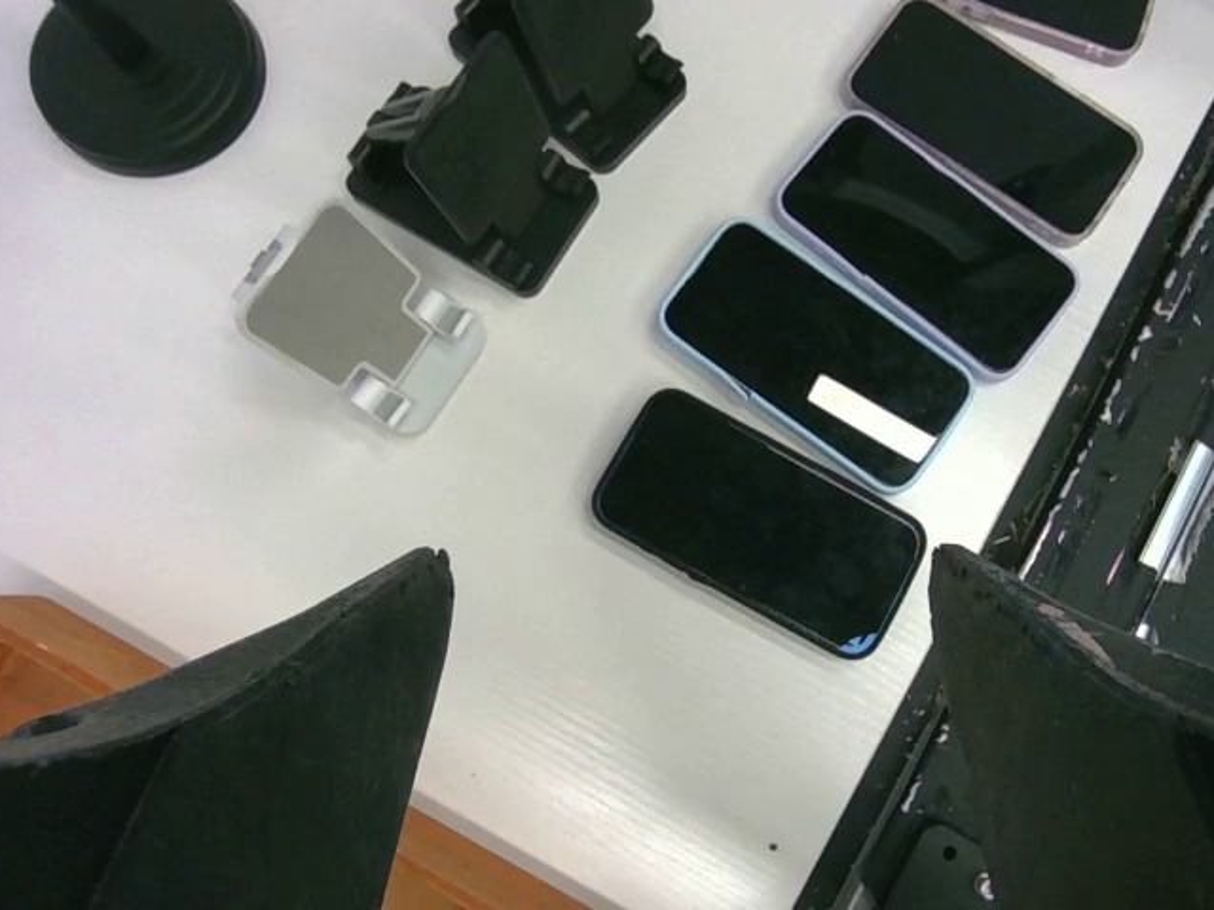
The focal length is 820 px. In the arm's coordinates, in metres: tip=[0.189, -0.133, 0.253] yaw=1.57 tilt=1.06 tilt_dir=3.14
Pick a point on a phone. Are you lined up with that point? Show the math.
Phone: pixel (754, 520)
Spot straight below the gripper: (696, 586)
Offset right in the picture ≈ 0.028 m
Offset up in the picture ≈ 0.030 m
Picture right, in the arm's axes = (cos(yaw), sin(yaw)) = (cos(1.57), sin(1.57)) = (0.001, 1.000)
Picture up, in the arm's axes = (-sin(yaw), cos(yaw)) = (-1.000, 0.001)
Move = offset right × picture right + offset up × picture up = 0.028 × (0.001, 1.000) + 0.030 × (-1.000, 0.001) = (-0.030, 0.028) m
New position = tip + move = (0.189, -0.133) + (-0.030, 0.028) = (0.159, -0.105) m
Distance to move = √((-0.030)² + 0.028²) = 0.041 m
Lined up (within 0.02 m)? 0.041 ≥ 0.02, so no
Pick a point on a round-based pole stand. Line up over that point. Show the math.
Round-based pole stand: pixel (145, 65)
Spot straight below the gripper: (696, 586)
Offset right in the picture ≈ -0.275 m
Offset up in the picture ≈ 0.261 m
Picture right, in the arm's axes = (cos(yaw), sin(yaw)) = (cos(1.57), sin(1.57)) = (0.001, 1.000)
Picture up, in the arm's axes = (-sin(yaw), cos(yaw)) = (-1.000, 0.001)
Move = offset right × picture right + offset up × picture up = -0.275 × (0.001, 1.000) + 0.261 × (-1.000, 0.001) = (-0.261, -0.275) m
New position = tip + move = (0.189, -0.133) + (-0.261, -0.275) = (-0.072, -0.408) m
Distance to move = √((-0.261)² + (-0.275)²) = 0.379 m
Lined up before the move (within 0.02 m)? 0.379 ≥ 0.02, so no
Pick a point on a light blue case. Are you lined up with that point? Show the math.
Light blue case: pixel (704, 364)
Spot straight below the gripper: (696, 586)
Offset right in the picture ≈ 0.006 m
Offset up in the picture ≈ 0.106 m
Picture right, in the arm's axes = (cos(yaw), sin(yaw)) = (cos(1.57), sin(1.57)) = (0.001, 1.000)
Picture up, in the arm's axes = (-sin(yaw), cos(yaw)) = (-1.000, 0.001)
Move = offset right × picture right + offset up × picture up = 0.006 × (0.001, 1.000) + 0.106 × (-1.000, 0.001) = (-0.106, 0.006) m
New position = tip + move = (0.189, -0.133) + (-0.106, 0.006) = (0.083, -0.127) m
Distance to move = √((-0.106)² + 0.006²) = 0.106 m
Lined up (within 0.02 m)? 0.106 ≥ 0.02, so no
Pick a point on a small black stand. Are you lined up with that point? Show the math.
Small black stand: pixel (458, 175)
Spot straight below the gripper: (696, 586)
Offset right in the picture ≈ -0.097 m
Offset up in the picture ≈ 0.169 m
Picture right, in the arm's axes = (cos(yaw), sin(yaw)) = (cos(1.57), sin(1.57)) = (0.001, 1.000)
Picture up, in the arm's axes = (-sin(yaw), cos(yaw)) = (-1.000, 0.001)
Move = offset right × picture right + offset up × picture up = -0.097 × (0.001, 1.000) + 0.169 × (-1.000, 0.001) = (-0.169, -0.097) m
New position = tip + move = (0.189, -0.133) + (-0.169, -0.097) = (0.020, -0.230) m
Distance to move = √((-0.169)² + (-0.097)²) = 0.195 m
Lined up (within 0.02 m)? 0.195 ≥ 0.02, so no
